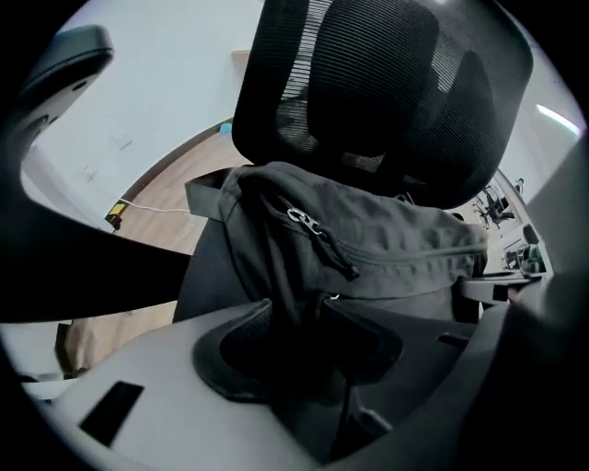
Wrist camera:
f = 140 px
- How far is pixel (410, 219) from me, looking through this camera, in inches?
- 6.5 in
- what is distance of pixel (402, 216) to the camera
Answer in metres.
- 0.166 m
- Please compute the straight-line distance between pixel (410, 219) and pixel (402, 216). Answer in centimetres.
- 1.6 cm
